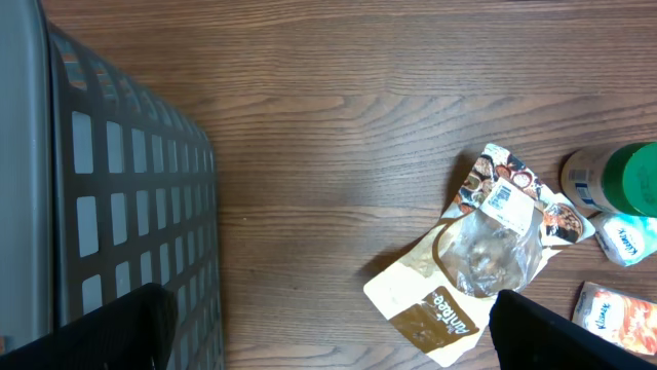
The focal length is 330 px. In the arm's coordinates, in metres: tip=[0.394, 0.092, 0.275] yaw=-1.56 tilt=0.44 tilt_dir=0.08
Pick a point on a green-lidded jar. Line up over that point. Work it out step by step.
Green-lidded jar: at (610, 171)
Spot straight below the gripper: (337, 212)
Error right in the picture ≈ 0.243 m
Error up in the picture ≈ 0.047 m
Picture right, in the arm's axes = (cos(yaw), sin(yaw)) = (cos(-1.56), sin(-1.56)) = (0.011, -1.000)
Picture up, in the arm's axes = (-sin(yaw), cos(yaw)) = (1.000, 0.011)
Move = error right * picture right + error up * picture up = 0.243 * (0.011, -1.000) + 0.047 * (1.000, 0.011) = (0.050, -0.242) m
Target = tip + move = (0.394, 0.092) + (0.050, -0.242) = (0.444, -0.150) m
Length of the move = sqrt(0.050^2 + (-0.242)^2) = 0.247 m
Lined up before the move (within 0.02 m)? 0.247 >= 0.02, so no
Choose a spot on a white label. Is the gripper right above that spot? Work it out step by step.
White label: at (507, 206)
Spot straight below the gripper: (337, 212)
Error right in the picture ≈ 0.165 m
Error up in the picture ≈ 0.013 m
Picture right, in the arm's axes = (cos(yaw), sin(yaw)) = (cos(-1.56), sin(-1.56)) = (0.011, -1.000)
Picture up, in the arm's axes = (-sin(yaw), cos(yaw)) = (1.000, 0.011)
Move = error right * picture right + error up * picture up = 0.165 * (0.011, -1.000) + 0.013 * (1.000, 0.011) = (0.015, -0.165) m
Target = tip + move = (0.394, 0.092) + (0.015, -0.165) = (0.409, -0.073) m
Length of the move = sqrt(0.015^2 + (-0.165)^2) = 0.166 m
Lined up (within 0.02 m)? 0.166 >= 0.02, so no
